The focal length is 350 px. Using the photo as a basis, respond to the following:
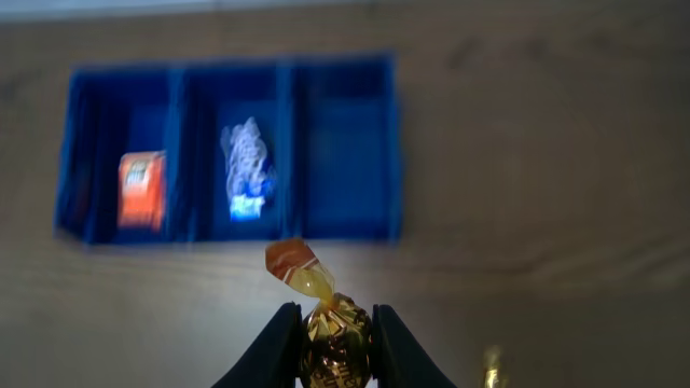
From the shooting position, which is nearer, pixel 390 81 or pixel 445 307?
pixel 390 81

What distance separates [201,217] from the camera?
0.34m

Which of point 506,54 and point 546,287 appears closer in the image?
point 546,287

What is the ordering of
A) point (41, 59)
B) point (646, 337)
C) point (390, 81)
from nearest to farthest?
point (390, 81) → point (646, 337) → point (41, 59)

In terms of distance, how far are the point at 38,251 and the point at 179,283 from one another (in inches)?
6.27

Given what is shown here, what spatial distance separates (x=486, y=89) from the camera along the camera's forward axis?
397mm

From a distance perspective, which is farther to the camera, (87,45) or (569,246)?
(87,45)

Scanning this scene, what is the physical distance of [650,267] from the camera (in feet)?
1.18

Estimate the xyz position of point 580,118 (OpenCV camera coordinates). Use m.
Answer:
(0.263, -0.088, 0.389)

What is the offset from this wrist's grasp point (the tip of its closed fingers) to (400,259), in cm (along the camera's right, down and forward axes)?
(5.9, 3.3, 26.5)

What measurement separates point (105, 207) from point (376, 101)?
0.966ft

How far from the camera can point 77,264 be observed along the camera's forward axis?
370 mm

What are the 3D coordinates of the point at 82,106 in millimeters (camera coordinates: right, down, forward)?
(-239, -84, 322)

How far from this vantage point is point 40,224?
37.9cm

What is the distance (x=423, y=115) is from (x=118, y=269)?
1.202 feet

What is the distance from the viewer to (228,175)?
0.37 meters

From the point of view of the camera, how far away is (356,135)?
387mm

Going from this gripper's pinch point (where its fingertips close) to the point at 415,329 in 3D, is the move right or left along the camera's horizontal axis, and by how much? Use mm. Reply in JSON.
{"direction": "right", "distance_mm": 72}

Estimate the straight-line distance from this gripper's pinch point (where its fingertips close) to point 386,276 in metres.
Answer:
0.27

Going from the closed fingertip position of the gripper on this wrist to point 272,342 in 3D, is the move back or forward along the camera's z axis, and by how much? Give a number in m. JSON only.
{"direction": "back", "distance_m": 0.029}

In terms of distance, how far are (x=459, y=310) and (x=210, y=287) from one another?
0.836 ft

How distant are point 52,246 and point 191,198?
18.5cm

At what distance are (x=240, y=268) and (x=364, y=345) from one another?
1.012 feet

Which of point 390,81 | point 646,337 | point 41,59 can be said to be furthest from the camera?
point 41,59

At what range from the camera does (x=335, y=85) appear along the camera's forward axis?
1.181 ft

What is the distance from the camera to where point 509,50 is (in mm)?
405

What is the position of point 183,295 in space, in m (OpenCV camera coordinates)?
(-0.164, 0.101, 0.362)
